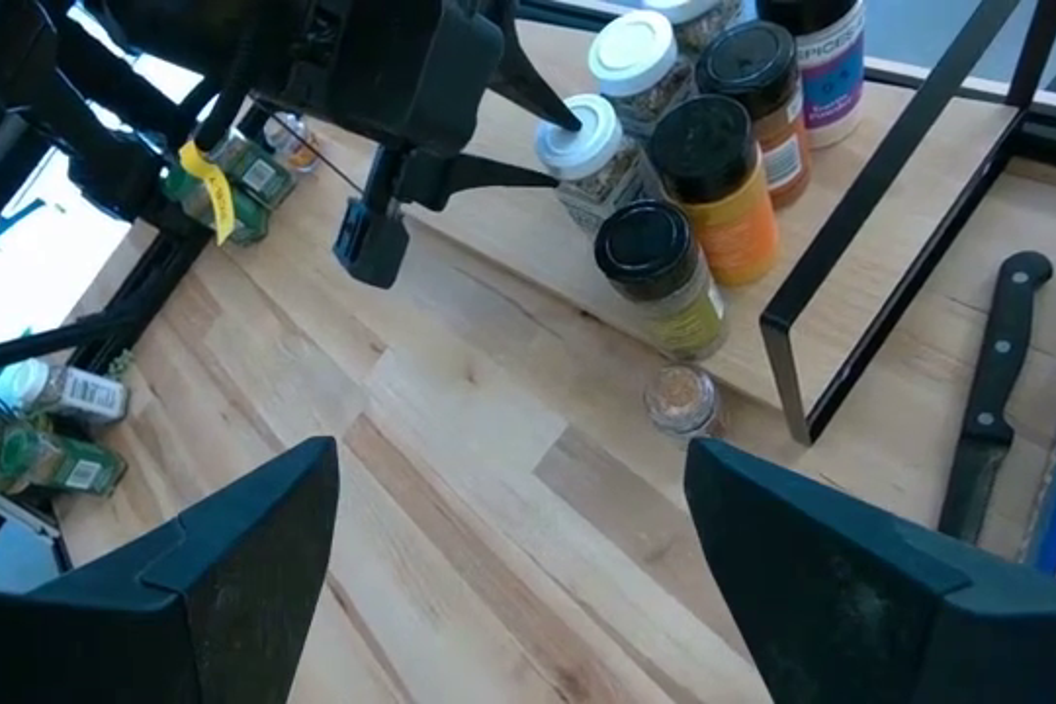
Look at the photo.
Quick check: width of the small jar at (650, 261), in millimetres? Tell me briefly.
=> About 35mm.
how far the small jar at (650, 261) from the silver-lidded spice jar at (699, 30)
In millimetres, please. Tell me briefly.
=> Approximately 146mm.
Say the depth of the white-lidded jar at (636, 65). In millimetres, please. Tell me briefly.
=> Depth: 323mm.
